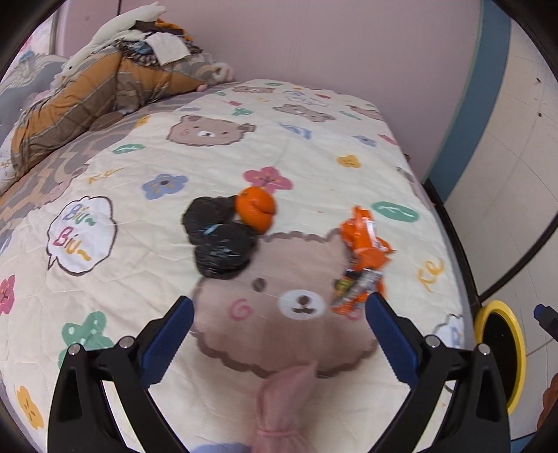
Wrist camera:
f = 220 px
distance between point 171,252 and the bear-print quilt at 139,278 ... 5 cm.
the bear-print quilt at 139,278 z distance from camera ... 21 cm.
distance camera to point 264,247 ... 26 cm.
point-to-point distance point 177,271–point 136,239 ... 9 cm.
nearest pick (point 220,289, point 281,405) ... Point 281,405.
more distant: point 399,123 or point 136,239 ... Point 399,123.
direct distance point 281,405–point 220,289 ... 13 cm.
